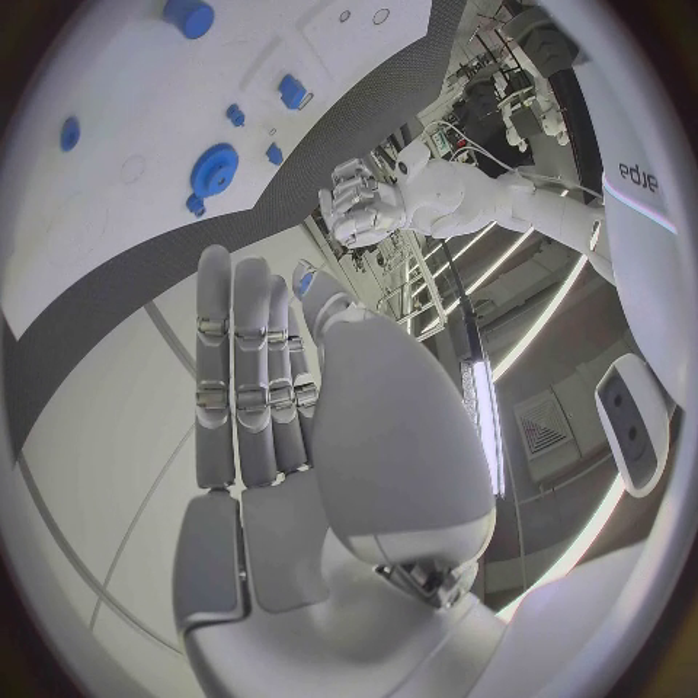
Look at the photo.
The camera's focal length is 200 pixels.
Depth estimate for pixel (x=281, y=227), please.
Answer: 58.5 centimetres
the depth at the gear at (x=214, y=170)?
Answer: 15.3 centimetres
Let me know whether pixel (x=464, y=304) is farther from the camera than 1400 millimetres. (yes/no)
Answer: No
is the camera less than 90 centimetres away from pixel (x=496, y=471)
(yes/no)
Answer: Yes
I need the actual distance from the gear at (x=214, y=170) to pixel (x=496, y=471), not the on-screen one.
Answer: 78.1 centimetres
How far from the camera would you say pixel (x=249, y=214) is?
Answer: 34.5 centimetres
